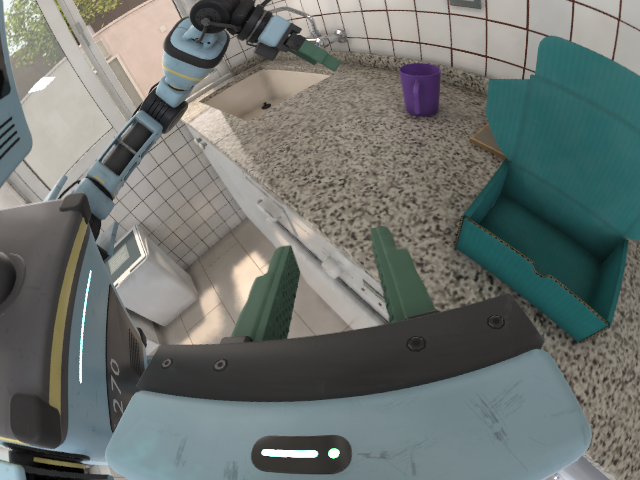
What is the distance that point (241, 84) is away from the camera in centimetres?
118.2

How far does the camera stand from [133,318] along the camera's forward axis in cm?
123.9

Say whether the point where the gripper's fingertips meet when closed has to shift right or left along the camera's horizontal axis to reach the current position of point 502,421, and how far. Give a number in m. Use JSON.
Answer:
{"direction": "right", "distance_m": 0.024}

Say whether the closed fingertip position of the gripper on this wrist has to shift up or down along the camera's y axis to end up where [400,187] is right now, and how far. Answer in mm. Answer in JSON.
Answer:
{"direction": "up", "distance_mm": 93}

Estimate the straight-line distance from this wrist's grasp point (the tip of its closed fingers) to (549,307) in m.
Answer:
0.285

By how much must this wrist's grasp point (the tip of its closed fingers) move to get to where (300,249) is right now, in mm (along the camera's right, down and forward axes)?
(-60, 19, 551)

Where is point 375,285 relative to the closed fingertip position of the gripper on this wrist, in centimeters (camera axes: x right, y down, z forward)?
(8.0, 6.6, 25.6)

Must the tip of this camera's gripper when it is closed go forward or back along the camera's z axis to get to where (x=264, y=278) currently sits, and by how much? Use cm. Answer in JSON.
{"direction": "back", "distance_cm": 3.0}

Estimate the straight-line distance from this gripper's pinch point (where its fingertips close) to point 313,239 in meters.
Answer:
0.389

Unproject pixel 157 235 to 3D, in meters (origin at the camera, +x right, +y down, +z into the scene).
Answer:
(-1.010, -0.028, 1.424)

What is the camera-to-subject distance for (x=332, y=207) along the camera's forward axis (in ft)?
1.403

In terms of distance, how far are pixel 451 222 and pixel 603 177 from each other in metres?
0.237

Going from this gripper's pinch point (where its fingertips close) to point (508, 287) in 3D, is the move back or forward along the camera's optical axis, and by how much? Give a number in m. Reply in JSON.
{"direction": "forward", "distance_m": 0.121}

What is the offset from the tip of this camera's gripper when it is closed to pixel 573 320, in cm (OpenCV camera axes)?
(28.5, 8.7, 4.1)

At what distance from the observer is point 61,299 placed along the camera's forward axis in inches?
7.29

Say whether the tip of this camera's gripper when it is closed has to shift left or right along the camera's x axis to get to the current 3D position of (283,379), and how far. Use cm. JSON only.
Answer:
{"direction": "left", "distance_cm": 1.6}

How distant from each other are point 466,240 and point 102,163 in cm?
65.8

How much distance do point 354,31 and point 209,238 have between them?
150.8cm

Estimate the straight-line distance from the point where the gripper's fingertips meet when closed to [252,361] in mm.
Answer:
97

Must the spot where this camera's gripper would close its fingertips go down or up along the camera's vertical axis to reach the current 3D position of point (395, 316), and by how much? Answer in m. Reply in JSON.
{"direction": "down", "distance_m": 0.019}
